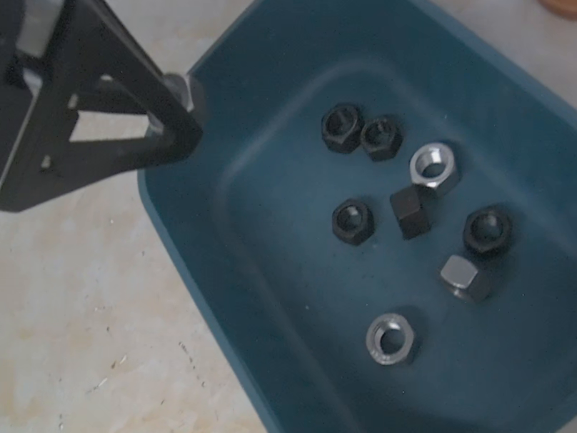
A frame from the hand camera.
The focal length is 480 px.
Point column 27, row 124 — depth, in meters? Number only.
0.136

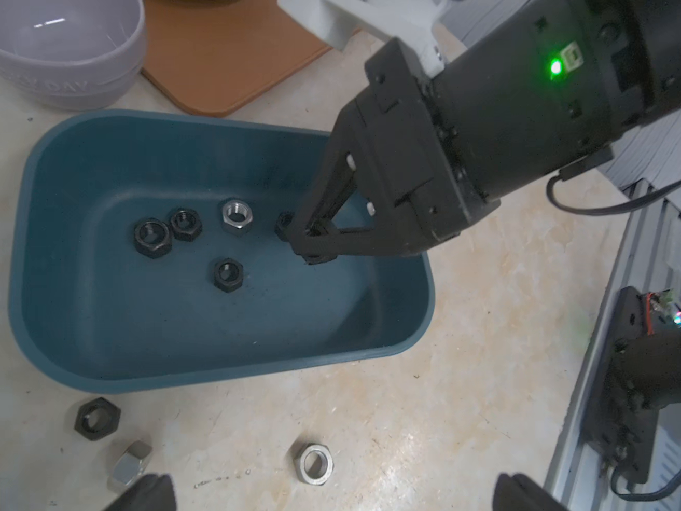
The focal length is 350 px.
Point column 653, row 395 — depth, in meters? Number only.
0.333

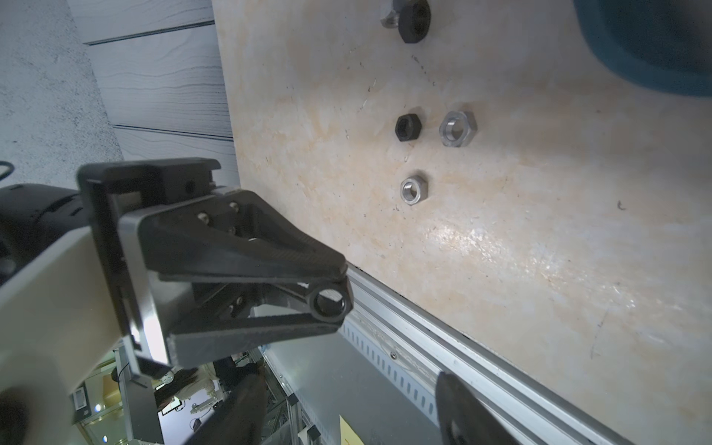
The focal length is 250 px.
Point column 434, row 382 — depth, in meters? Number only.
0.285

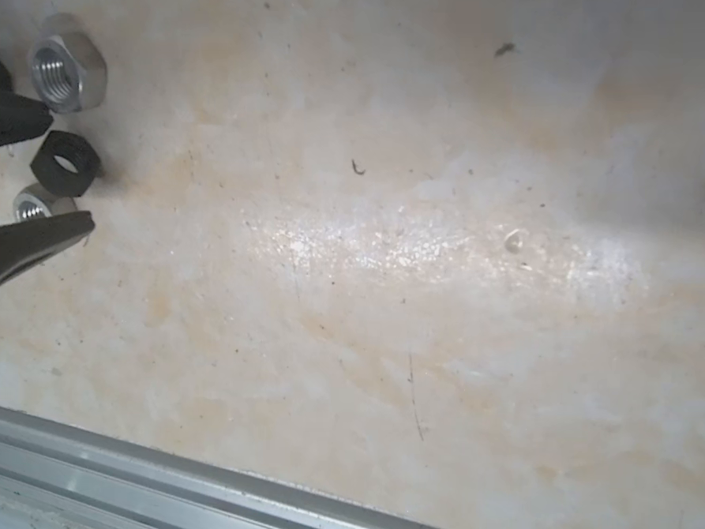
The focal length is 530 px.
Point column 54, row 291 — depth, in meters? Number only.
0.243

